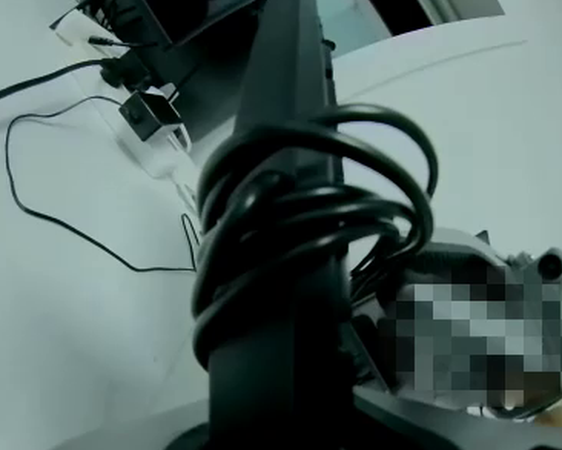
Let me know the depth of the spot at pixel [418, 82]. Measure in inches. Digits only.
20

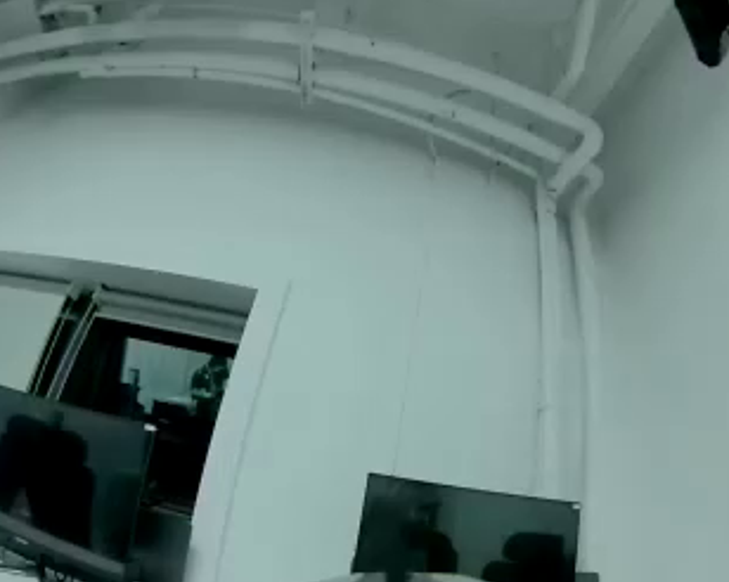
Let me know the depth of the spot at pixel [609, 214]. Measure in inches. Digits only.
63

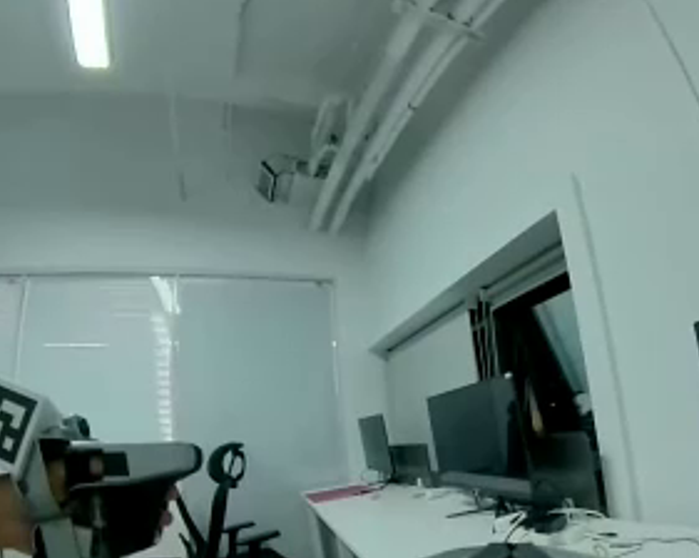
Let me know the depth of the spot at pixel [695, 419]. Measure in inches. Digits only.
23

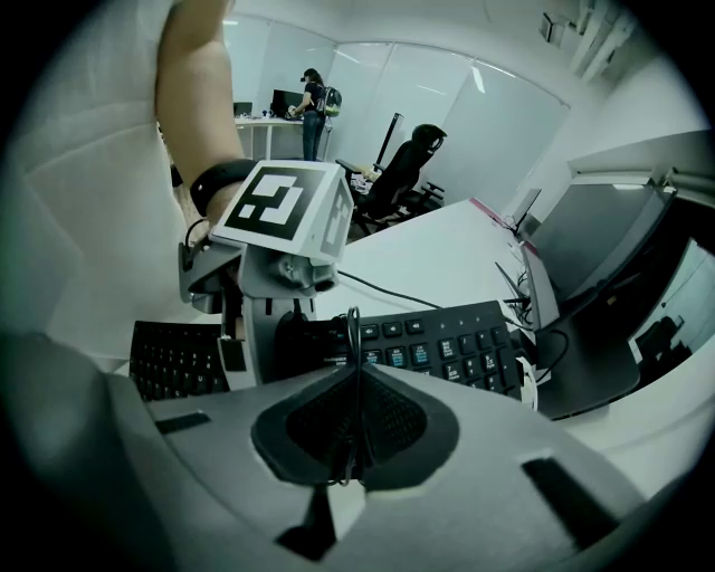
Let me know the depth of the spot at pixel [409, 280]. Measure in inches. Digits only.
14

